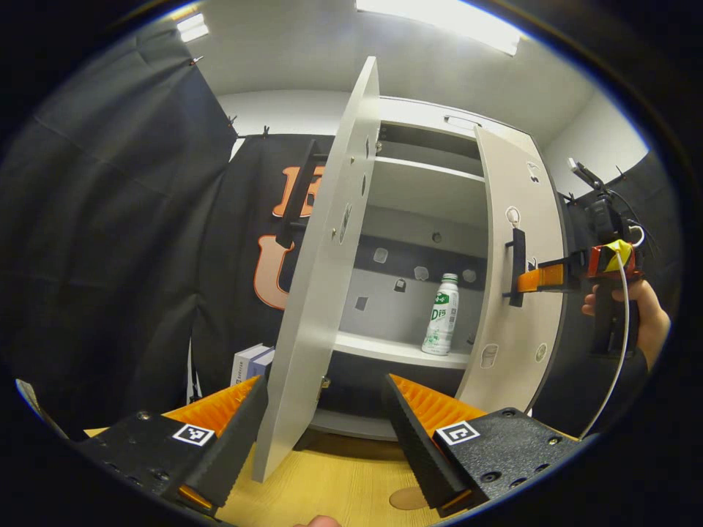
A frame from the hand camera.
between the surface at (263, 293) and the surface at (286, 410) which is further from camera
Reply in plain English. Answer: For the surface at (263, 293) versus the surface at (286, 410), the deeper object is the surface at (263, 293).
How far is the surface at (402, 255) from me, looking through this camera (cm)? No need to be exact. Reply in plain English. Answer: The range from the camera to the surface at (402, 255) is 70 cm.
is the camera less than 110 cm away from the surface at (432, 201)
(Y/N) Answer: Y.
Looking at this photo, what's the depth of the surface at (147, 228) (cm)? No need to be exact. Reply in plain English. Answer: The camera is separated from the surface at (147, 228) by 50 cm.
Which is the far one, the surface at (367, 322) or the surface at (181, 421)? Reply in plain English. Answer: Depth comparison of the surface at (367, 322) and the surface at (181, 421): the farther is the surface at (367, 322).
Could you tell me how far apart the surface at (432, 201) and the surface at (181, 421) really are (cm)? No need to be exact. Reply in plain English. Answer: The surface at (432, 201) and the surface at (181, 421) sit about 70 cm from each other.
